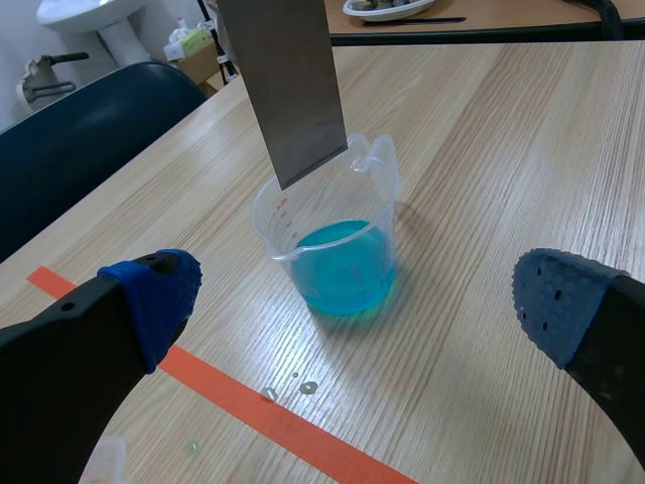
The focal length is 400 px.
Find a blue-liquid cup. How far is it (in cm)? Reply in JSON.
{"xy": [328, 227], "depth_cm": 32.2}
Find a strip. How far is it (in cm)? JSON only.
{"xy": [333, 456], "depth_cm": 22.6}
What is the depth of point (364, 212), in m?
0.314
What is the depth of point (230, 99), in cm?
61.8
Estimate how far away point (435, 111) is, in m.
0.446
